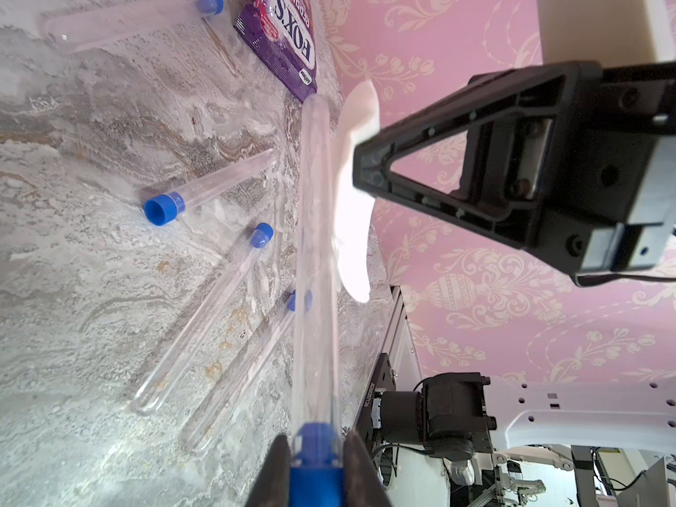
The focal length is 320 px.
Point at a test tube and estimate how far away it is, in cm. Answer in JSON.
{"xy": [157, 387], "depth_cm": 17.9}
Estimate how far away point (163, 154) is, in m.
0.206
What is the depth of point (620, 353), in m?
0.612
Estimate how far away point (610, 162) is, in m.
0.110
